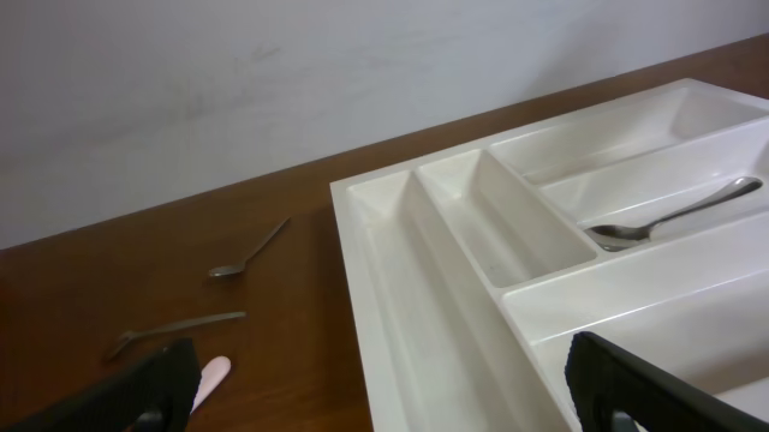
<question>Which one is closer to the fingertips here, the metal spoon near (225, 270) or the tray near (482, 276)?</question>
<answer>The tray</answer>
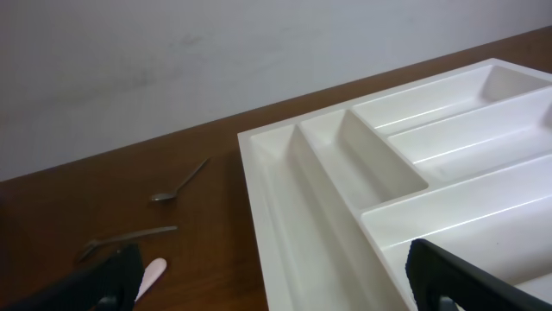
<question>Which one is closer to the fingertips here, the tray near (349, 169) or the metal spoon near (159, 197)?</question>
<answer>The tray</answer>
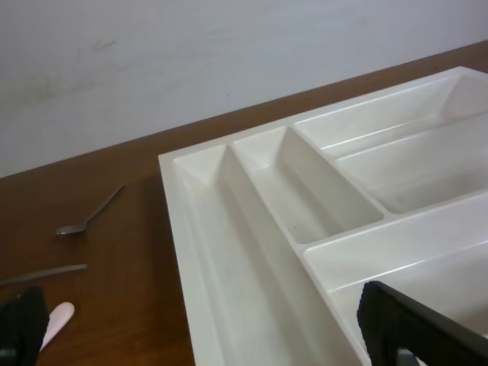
<question>Which one is closer to the fingertips here, the tray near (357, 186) or the metal spoon near (74, 229)?</question>
<answer>The tray</answer>
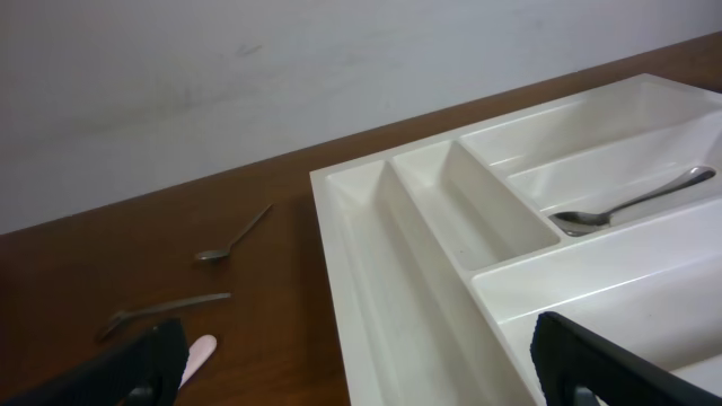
<question>Which one is closer to the fingertips here, the metal spoon near (124, 316) or the tray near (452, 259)?</question>
<answer>The tray</answer>
